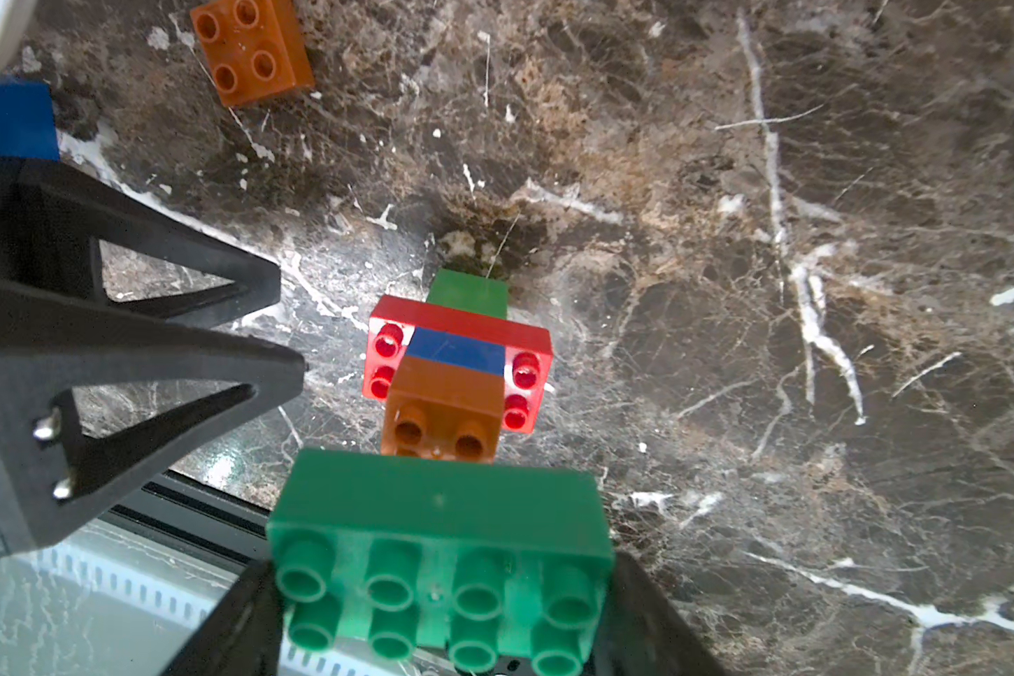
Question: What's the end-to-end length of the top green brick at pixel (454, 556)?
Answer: It's about 6.2 centimetres long.

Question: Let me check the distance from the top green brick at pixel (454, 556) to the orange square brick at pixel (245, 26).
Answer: Approximately 17.2 centimetres.

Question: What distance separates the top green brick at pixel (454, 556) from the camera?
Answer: It's about 8.6 centimetres away.

